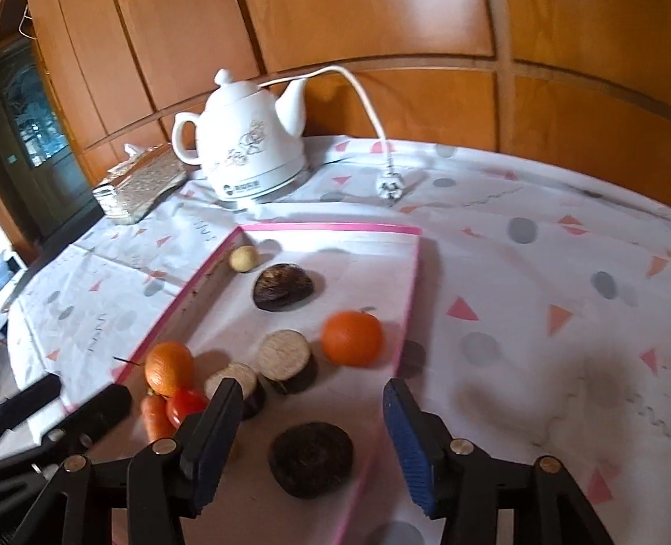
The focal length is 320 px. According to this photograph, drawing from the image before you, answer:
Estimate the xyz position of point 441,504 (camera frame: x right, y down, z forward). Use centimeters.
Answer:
(2.7, 5.4, 5.8)

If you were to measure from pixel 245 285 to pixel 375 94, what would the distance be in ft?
1.103

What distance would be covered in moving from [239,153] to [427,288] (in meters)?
0.286

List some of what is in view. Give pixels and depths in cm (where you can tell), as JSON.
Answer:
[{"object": "pink-rimmed tray", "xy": [402, 321]}, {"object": "white electric kettle", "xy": [252, 150], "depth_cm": 37.9}, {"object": "tomato", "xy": [185, 404], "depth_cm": 17.1}, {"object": "carrot", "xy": [154, 417], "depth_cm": 17.3}]

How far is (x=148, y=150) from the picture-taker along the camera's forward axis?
0.536 metres

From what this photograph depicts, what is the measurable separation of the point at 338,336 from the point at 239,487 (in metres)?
0.110

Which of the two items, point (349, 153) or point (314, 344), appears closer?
point (314, 344)

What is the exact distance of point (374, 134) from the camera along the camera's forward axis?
18.18 inches

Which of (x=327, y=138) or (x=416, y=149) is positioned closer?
(x=416, y=149)

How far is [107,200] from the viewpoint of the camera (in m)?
0.497

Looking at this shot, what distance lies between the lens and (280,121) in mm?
386

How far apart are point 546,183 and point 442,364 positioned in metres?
0.307

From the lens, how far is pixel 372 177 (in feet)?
1.373

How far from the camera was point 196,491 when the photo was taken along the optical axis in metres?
0.055

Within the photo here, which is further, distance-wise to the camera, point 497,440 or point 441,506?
point 497,440

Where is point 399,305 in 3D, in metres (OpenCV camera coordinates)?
(0.048, 0.024, 0.235)

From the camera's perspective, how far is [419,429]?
0.268 feet

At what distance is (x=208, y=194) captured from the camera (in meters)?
0.502
